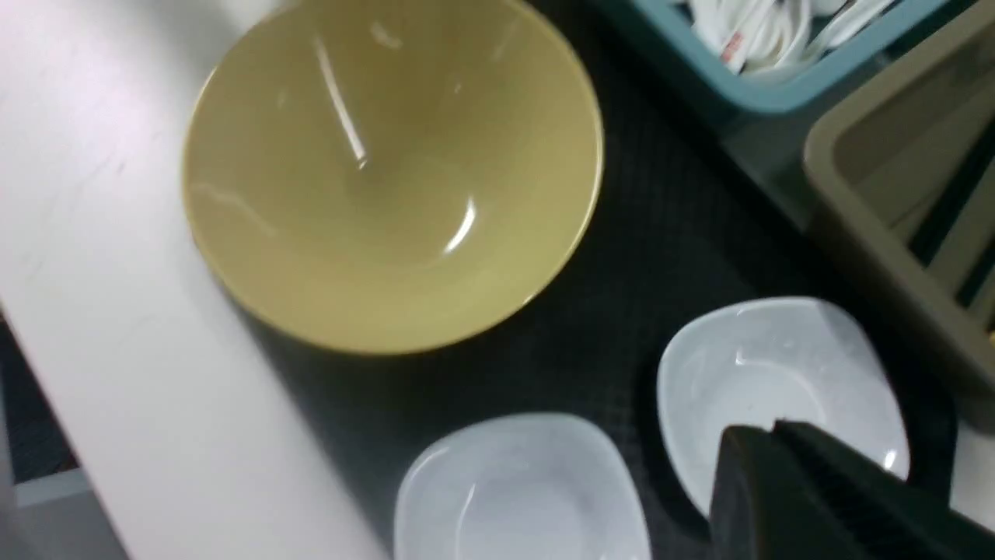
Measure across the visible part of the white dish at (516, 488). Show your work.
Real size ≈ 12.4 cm
Edge pixels: (401, 486), (633, 486)
Size in pixels = 633 - 401 = 232 px
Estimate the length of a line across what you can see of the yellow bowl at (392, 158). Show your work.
Real size ≈ 21.2 cm
Edge pixels: (183, 176), (600, 176)
Size in pixels = 600 - 183 = 417 px
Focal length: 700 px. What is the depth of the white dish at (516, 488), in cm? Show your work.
Distance = focal length · real size / size in pixels = 700 · 12.4 / 232 = 37.4 cm
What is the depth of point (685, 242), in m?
0.441
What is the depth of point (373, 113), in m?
0.435
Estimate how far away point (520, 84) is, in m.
0.404
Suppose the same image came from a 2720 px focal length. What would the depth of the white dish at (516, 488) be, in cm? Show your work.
Distance = focal length · real size / size in pixels = 2720 · 12.4 / 232 = 145.4 cm
